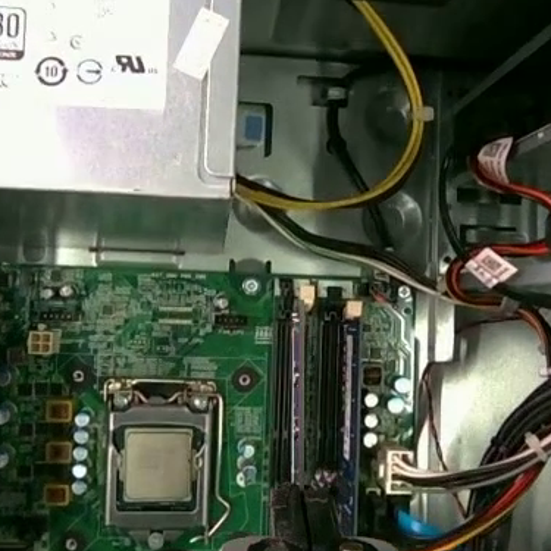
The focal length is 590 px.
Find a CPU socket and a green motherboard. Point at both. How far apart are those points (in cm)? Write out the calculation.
CPU socket: pixel (159, 475), depth ≈ 25.8 cm
Green motherboard: pixel (90, 419), depth ≈ 26.1 cm
Difference across the image ≈ 4.0 cm
Depth difference = 26.1 − 25.8 = 0.3 cm
Total distance = √(difference across the image² + depth difference²) = √(4.0² + 0.3²) = 4.0 cm
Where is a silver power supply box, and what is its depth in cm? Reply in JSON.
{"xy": [15, 83], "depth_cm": 12.6}
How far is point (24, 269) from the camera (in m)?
0.261
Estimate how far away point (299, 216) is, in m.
0.282
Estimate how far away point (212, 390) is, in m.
0.263
